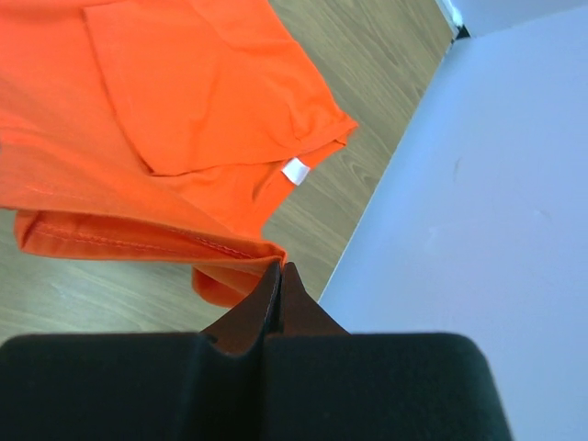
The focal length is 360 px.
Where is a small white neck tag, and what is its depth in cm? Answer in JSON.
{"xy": [296, 171], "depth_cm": 42.6}
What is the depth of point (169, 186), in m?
0.339
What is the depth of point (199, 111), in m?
0.354
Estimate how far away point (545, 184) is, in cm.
41.7
